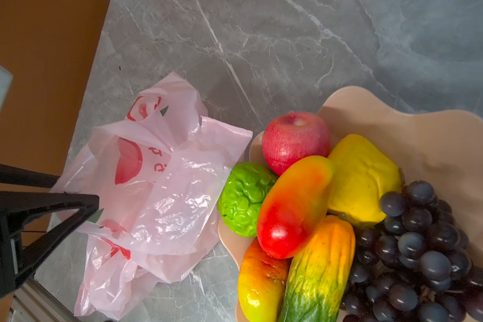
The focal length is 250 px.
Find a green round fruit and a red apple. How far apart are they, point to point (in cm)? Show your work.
Green round fruit: at (251, 179), depth ≈ 22.1 cm
Red apple: at (296, 137), depth ≈ 21.1 cm
Offset in the image plane ≈ 5.0 cm
Depth offset = 22.1 - 21.1 = 1.0 cm
Straight-line distance = √(offset in the image plane² + depth offset²) = √(5.0² + 1.0²) = 5.1 cm
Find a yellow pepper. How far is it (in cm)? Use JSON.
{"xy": [368, 176], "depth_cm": 20.1}
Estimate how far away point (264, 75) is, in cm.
36.1
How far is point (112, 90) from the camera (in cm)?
54.1
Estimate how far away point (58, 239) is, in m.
0.23
